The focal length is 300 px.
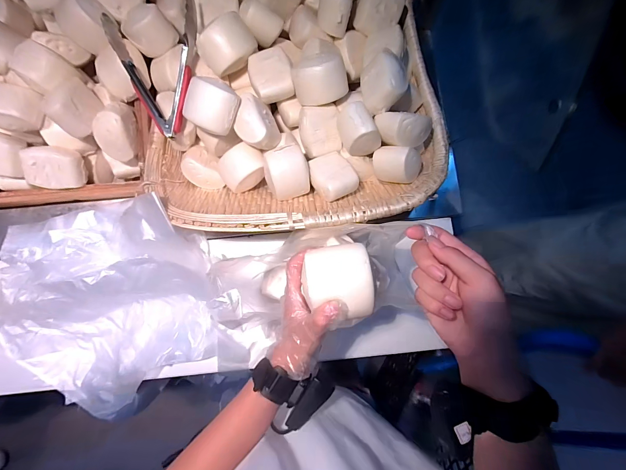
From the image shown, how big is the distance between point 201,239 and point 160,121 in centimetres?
21.6

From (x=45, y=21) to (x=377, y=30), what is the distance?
2.002ft

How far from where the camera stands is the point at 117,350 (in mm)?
527

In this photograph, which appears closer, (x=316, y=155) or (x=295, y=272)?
(x=295, y=272)

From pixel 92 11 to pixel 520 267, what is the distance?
934mm

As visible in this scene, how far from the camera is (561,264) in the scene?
0.58 metres

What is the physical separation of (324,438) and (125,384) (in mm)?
368

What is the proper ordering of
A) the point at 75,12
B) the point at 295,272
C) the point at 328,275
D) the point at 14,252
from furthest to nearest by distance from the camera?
the point at 14,252
the point at 75,12
the point at 295,272
the point at 328,275

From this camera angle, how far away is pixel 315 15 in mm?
528

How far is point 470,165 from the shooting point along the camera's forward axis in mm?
1178

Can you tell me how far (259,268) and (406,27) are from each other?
20.88 inches

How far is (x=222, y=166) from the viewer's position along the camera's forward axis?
51.9 centimetres

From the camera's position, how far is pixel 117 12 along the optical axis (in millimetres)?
498

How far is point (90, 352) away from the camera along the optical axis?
554mm

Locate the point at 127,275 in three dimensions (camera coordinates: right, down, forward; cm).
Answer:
(-30.5, 6.7, 49.7)

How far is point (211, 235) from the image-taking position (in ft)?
1.91

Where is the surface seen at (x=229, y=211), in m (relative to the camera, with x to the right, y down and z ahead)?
(-0.138, -0.039, 0.501)

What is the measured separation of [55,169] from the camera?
0.51 metres

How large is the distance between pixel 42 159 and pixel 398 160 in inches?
22.74

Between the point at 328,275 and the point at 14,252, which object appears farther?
the point at 14,252

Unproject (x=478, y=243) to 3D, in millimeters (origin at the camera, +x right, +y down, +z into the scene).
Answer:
(459, 25, 840)

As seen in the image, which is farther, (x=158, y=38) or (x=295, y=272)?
(x=158, y=38)

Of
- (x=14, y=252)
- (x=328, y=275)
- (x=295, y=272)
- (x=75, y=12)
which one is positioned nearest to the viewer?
(x=328, y=275)
